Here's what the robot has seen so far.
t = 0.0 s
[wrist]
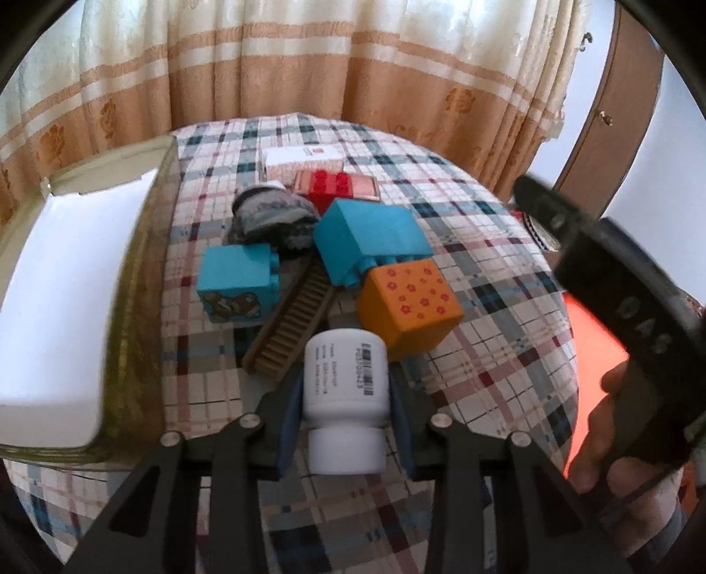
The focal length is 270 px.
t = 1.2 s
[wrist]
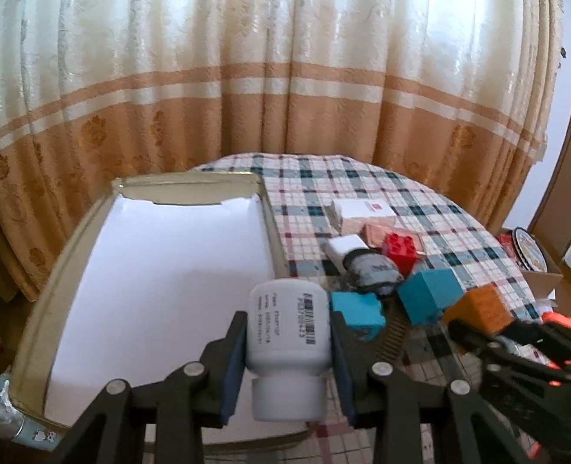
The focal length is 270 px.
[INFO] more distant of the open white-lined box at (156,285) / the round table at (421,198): The round table.
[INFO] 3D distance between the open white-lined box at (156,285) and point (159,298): 17 millimetres.
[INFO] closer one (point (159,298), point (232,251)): Point (159,298).
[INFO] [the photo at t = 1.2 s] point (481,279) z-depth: 257 millimetres.
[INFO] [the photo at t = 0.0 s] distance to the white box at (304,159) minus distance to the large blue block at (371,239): 91 millimetres.
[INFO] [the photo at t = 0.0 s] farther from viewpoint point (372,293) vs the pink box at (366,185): The pink box at (366,185).
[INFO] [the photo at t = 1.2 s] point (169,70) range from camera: 453 millimetres.
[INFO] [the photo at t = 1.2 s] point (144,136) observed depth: 458 millimetres.
